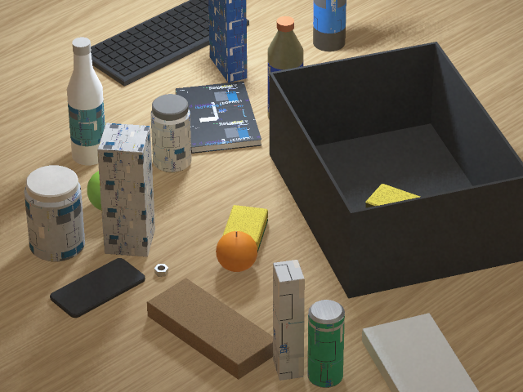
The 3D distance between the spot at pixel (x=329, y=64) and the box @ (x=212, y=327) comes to 1.8 feet.
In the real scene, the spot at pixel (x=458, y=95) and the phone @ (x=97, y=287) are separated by 2.3 feet, point to point.
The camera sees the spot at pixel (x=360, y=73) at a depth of 11.2 feet.
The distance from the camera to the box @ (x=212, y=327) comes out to 10.1 feet.
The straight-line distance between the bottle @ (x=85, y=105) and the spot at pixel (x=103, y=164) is 0.8 feet.
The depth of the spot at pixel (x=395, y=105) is 11.4 feet.
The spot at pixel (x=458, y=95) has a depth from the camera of 11.1 feet.
